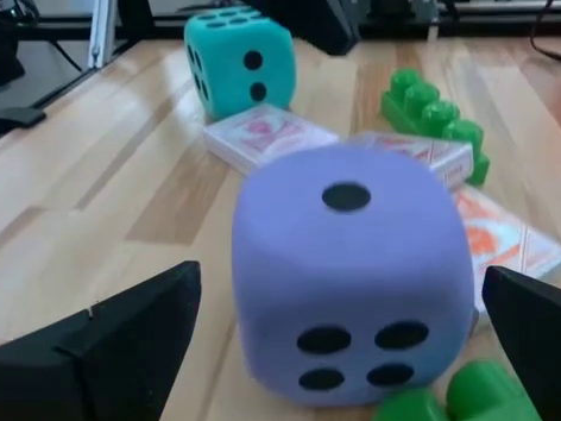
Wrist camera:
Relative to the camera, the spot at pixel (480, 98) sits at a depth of 0.358 metres.
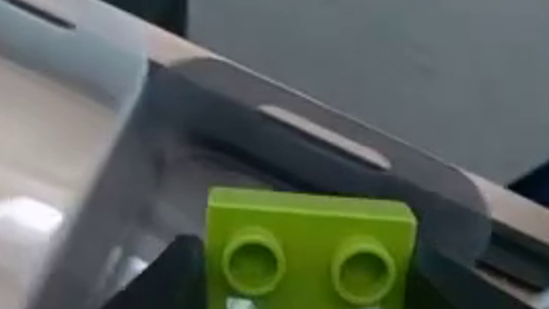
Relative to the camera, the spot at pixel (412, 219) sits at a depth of 0.105 metres.
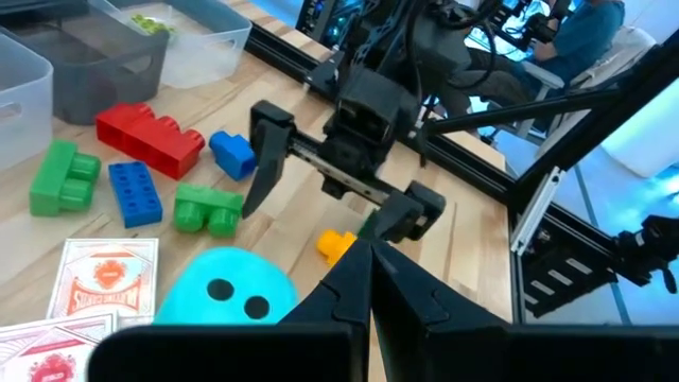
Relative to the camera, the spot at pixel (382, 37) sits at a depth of 0.348 metres.
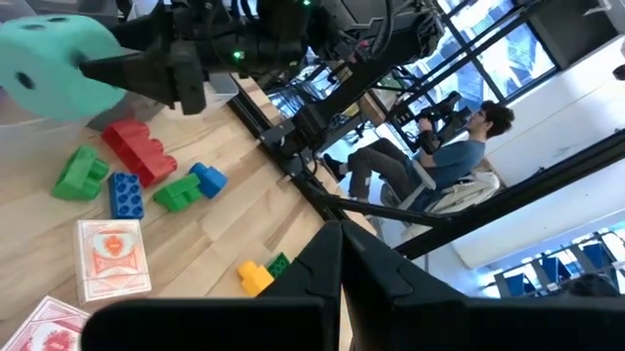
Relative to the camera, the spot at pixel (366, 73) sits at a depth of 0.604 metres.
